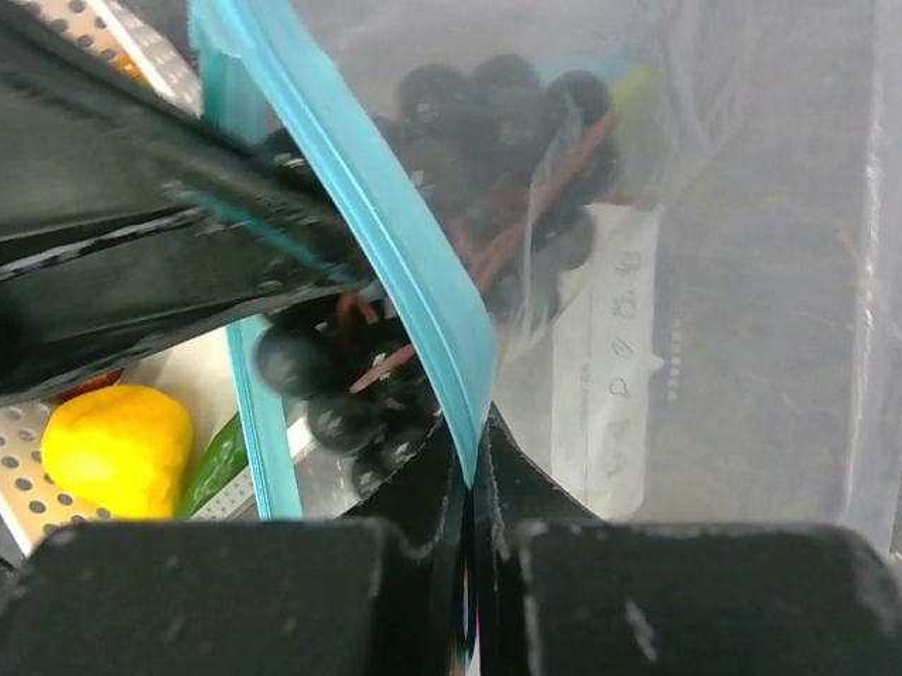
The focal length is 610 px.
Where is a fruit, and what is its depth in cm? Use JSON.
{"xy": [116, 446], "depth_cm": 32.0}
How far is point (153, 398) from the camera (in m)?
0.337
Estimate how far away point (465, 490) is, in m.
0.094
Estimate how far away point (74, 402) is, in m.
0.329
